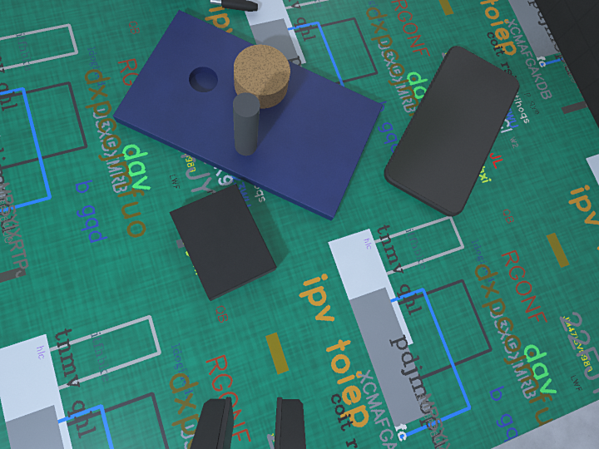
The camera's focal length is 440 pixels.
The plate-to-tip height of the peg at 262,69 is 2.2 cm.
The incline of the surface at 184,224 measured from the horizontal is 0°.
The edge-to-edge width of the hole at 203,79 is 2.4 cm.
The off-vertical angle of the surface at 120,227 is 90°.
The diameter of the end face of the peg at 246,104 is 1.8 cm.
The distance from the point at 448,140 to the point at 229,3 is 22.6 cm.
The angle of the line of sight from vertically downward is 15°.
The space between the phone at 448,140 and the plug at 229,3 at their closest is 16.7 cm.
